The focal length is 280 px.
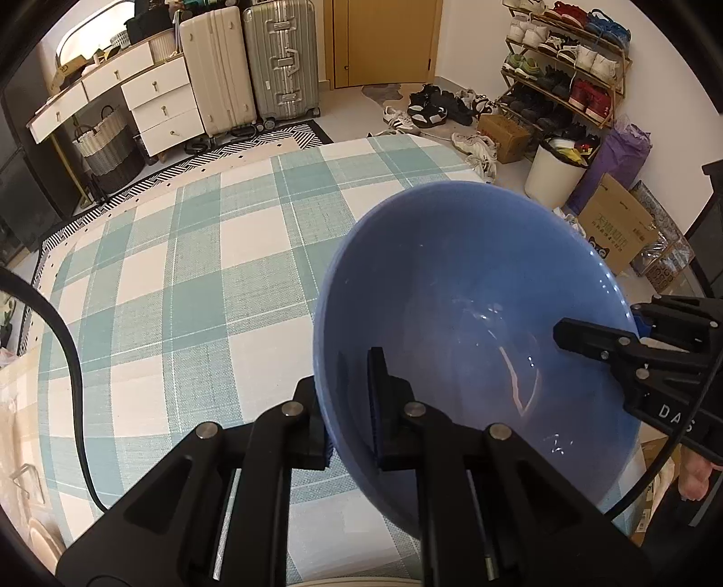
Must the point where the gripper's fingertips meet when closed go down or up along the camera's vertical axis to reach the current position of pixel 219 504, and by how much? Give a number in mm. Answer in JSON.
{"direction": "down", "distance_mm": 21}

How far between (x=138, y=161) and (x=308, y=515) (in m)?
2.171

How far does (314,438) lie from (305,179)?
0.390 m

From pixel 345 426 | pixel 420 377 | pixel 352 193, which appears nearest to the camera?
pixel 345 426

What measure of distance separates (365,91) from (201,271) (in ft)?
7.891

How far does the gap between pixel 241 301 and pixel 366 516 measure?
253 mm

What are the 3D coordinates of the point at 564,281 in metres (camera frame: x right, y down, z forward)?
(0.131, -0.002, 0.138)

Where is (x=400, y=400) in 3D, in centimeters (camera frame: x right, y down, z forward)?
(1.4, 3.8, 8.3)

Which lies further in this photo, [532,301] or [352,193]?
[352,193]

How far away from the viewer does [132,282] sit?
293 millimetres

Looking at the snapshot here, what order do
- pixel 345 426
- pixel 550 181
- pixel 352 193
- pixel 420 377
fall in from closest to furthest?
pixel 345 426
pixel 420 377
pixel 352 193
pixel 550 181

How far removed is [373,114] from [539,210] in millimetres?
1945

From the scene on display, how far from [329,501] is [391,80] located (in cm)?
294.0

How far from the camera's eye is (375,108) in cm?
177.0

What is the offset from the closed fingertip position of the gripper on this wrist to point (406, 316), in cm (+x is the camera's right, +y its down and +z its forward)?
(2.9, -1.6, 2.5)

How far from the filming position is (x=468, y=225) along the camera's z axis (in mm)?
152

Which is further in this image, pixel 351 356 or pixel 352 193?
pixel 352 193

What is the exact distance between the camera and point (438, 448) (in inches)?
2.38

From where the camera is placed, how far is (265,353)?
25.8 cm

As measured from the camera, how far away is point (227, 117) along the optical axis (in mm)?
1395

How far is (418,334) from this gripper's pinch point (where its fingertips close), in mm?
48

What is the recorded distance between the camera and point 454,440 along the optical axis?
0.062 metres

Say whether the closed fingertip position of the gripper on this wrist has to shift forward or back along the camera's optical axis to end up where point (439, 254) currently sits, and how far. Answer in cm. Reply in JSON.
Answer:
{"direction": "forward", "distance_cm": 2.7}

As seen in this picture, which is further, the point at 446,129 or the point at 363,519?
the point at 446,129

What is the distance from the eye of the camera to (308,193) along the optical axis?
1.242 feet

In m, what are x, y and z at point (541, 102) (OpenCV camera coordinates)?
(1.231, -1.204, 1.229)

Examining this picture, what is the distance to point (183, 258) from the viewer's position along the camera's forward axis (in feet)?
1.033
